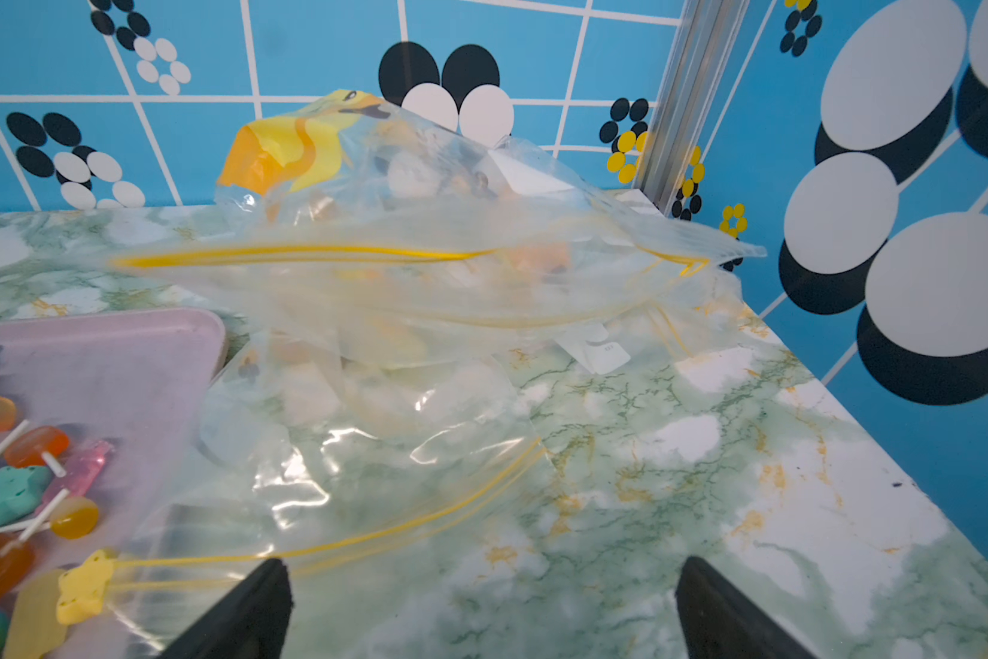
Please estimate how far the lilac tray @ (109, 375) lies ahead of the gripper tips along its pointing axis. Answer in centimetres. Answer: 12.9 centimetres
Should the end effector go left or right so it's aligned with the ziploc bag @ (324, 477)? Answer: left
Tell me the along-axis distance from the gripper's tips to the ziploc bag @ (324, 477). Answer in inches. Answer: 3.3 inches
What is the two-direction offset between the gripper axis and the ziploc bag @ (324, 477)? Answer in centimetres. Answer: left by 7.2 centimetres, then down by 4.9 centimetres
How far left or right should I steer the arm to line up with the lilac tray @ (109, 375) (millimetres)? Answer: left by 204 millimetres
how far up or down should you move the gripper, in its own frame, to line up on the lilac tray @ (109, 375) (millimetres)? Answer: down by 23 millimetres
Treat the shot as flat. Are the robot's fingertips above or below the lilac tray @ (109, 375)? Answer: below
